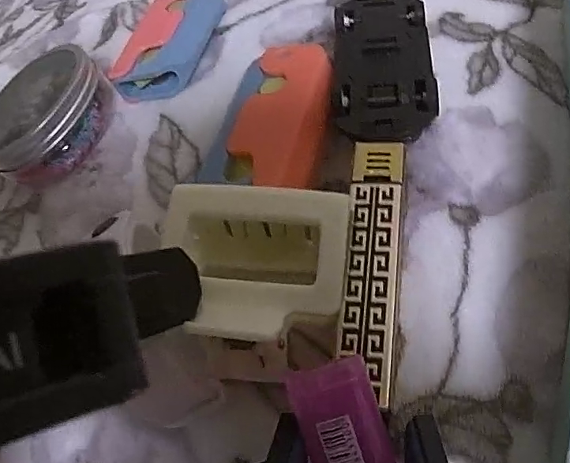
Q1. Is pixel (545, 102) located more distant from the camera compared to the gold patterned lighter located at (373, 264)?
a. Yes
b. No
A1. a

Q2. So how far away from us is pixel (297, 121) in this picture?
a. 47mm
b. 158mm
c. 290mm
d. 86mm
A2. b

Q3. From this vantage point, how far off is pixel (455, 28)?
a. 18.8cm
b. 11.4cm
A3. a

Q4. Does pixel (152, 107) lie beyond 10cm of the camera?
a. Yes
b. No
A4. a

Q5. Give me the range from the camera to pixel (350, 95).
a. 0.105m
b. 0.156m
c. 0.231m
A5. b

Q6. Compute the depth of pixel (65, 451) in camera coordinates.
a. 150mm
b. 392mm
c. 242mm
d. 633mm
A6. a

